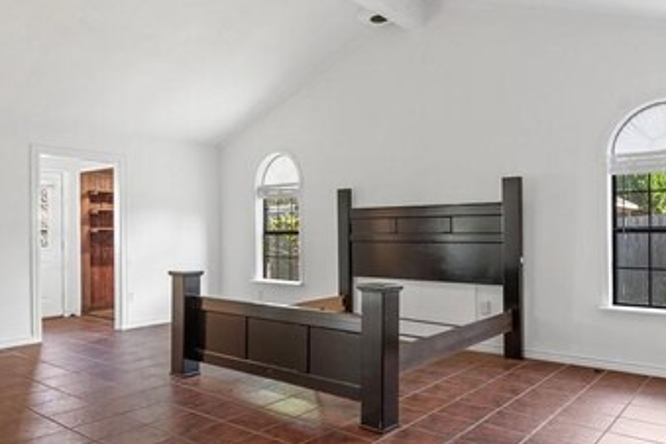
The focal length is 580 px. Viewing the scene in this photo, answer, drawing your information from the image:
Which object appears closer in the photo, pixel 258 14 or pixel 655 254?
pixel 655 254

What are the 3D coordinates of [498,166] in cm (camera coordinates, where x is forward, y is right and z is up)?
(552, 157, 52)

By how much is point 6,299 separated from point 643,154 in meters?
6.22

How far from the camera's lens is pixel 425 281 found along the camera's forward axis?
593 cm

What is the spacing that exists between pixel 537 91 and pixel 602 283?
1.80 metres

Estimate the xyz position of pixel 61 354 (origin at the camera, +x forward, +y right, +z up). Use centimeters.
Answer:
(571, -268, -132)

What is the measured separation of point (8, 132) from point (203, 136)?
2.43 meters

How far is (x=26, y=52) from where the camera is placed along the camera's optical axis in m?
5.26

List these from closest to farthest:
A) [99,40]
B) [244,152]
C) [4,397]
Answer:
[4,397]
[99,40]
[244,152]

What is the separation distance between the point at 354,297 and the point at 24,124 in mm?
3958

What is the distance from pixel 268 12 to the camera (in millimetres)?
5703

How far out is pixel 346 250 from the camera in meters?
6.47

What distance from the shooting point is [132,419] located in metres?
3.68

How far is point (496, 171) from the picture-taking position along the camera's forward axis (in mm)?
5535

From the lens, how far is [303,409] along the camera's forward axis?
3.86 m

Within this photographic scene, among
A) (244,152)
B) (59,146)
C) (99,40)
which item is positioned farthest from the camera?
(244,152)

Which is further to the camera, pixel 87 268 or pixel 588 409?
pixel 87 268

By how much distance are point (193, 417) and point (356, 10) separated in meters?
4.38

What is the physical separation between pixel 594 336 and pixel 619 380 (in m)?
0.49

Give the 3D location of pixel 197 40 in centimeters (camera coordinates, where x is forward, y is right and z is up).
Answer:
(580, -132, 176)

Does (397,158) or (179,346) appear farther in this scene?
(397,158)

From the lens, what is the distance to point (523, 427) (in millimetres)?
3483

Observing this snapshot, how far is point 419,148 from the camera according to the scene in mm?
6078
